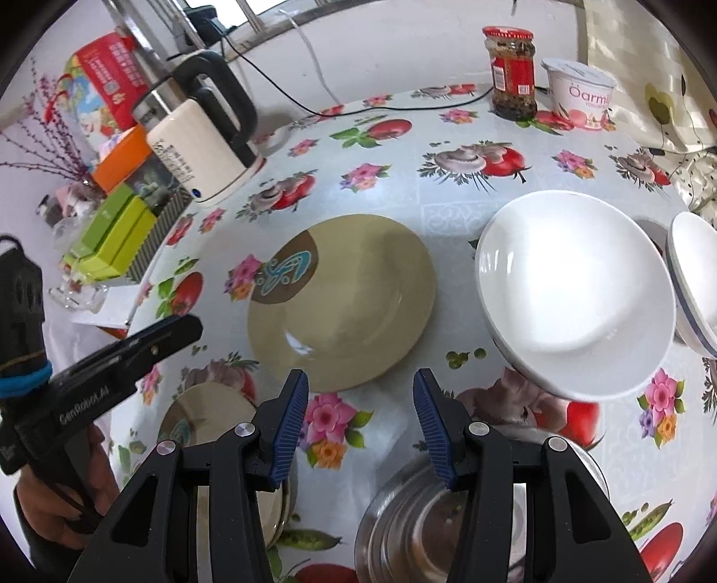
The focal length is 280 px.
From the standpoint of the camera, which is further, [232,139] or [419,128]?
[232,139]

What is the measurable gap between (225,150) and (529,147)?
419 mm

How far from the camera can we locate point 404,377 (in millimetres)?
172

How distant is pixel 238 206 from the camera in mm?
357

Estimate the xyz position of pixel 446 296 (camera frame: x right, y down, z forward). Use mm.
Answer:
(62, -6, 188)

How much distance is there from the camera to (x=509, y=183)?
0.713 ft

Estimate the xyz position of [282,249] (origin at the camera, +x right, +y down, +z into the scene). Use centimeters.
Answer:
(-6.8, -5.0, 24.0)

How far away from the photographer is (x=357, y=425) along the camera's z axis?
16.7 centimetres

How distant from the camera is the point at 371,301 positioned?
201 mm

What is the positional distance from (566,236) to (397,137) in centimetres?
27.4

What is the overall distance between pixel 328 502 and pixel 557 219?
0.219 meters

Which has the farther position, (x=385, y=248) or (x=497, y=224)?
(x=385, y=248)

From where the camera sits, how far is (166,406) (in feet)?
0.756

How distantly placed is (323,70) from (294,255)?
0.453 meters

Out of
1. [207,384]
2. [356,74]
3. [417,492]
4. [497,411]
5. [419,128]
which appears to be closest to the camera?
[417,492]

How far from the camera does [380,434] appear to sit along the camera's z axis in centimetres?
15.9

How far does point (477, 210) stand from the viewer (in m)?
0.215

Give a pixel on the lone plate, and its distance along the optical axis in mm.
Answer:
[349,309], 205 mm

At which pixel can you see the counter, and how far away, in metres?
(448, 188), 0.238 metres
